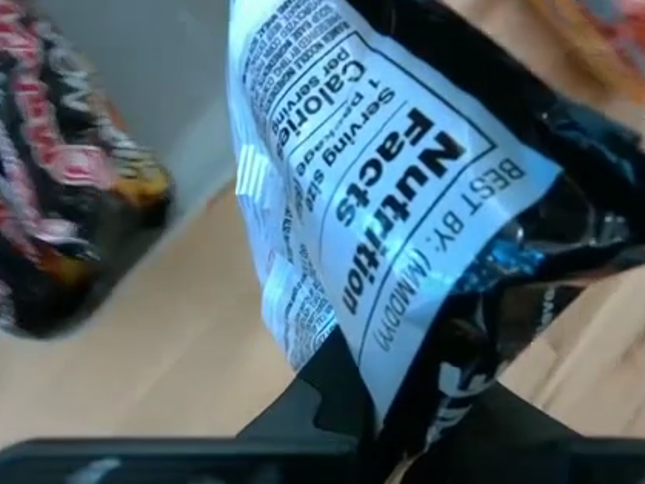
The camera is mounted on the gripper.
The spot at pixel 625,30 appears at a camera distance of thirty-four centimetres.
The distance separating the spot at pixel 248,346 and the spot at pixel 625,30 is roughly thirty-three centimetres.
Taking depth into account, the spot at pixel 267,37 and the spot at pixel 362,278 are four centimetres apart.
In this image, the depth of the spot at pixel 362,278 is roughly seven centimetres.
